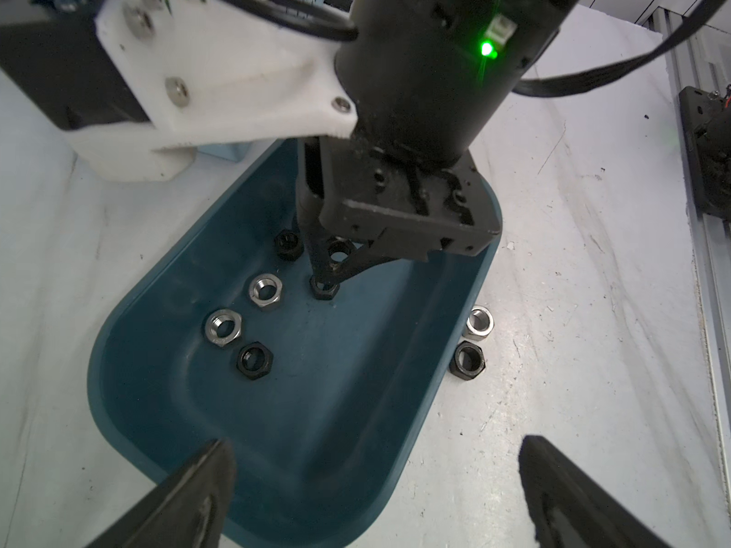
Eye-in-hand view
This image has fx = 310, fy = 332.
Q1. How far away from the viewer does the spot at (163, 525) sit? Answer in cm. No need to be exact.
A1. 7 cm

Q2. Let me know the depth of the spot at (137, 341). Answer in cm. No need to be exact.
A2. 17 cm

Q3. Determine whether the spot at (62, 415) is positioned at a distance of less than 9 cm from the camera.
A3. no

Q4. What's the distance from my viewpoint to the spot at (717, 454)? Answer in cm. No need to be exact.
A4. 24 cm

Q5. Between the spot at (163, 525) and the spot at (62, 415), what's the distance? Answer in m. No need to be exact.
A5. 0.19 m

